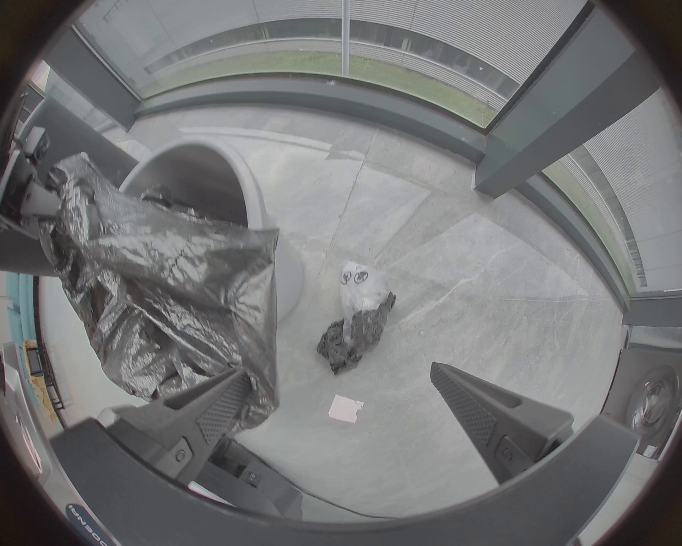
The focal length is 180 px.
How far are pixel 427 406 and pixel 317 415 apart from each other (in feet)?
0.72

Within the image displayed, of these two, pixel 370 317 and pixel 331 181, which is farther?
pixel 331 181

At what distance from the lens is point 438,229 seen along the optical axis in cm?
32.6

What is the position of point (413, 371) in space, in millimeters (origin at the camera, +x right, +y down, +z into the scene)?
(138, 185, 308)

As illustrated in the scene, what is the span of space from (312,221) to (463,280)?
12.29 inches

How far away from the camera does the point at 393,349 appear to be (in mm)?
313

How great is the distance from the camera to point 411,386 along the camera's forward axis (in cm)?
30.6

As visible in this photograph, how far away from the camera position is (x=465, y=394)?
60 millimetres

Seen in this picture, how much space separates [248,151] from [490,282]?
23.91 inches

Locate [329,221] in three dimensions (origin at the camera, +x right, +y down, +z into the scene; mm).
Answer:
(-21, -97, 334)

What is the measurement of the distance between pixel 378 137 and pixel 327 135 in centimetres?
11.4

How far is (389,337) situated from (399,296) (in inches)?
3.01

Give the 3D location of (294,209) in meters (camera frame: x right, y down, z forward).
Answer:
(-0.088, -0.124, 0.338)

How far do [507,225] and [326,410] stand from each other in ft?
1.82

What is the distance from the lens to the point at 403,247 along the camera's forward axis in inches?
12.82

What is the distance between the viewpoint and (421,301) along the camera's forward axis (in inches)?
12.50

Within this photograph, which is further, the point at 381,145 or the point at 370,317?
the point at 381,145

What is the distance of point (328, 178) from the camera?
1.116ft

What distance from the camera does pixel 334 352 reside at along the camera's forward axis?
246 mm

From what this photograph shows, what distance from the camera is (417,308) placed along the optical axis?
31.7 centimetres
